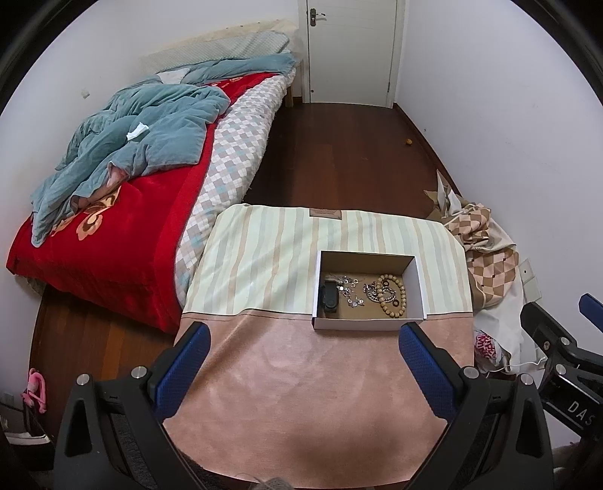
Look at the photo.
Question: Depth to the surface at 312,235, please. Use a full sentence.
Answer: Measured from the camera, the surface at 312,235 is 493 mm away.

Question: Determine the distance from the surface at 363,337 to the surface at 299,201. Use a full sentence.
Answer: The straight-line distance between the surface at 363,337 and the surface at 299,201 is 928 mm.

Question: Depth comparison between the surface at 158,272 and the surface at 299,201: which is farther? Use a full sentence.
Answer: Between the surface at 158,272 and the surface at 299,201, the object deeper in the scene is the surface at 299,201.

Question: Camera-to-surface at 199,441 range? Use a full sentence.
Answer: Along the camera's viewing axis, the surface at 199,441 is 272 mm out.

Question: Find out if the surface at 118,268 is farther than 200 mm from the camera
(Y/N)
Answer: Y

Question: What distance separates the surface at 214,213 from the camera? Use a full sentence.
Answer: The camera sees the surface at 214,213 at a depth of 537 mm.

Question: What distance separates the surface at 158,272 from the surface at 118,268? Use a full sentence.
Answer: The direct distance between the surface at 158,272 and the surface at 118,268 works out to 139 mm.

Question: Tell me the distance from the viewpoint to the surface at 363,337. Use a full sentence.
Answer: The camera sees the surface at 363,337 at a depth of 380 mm.

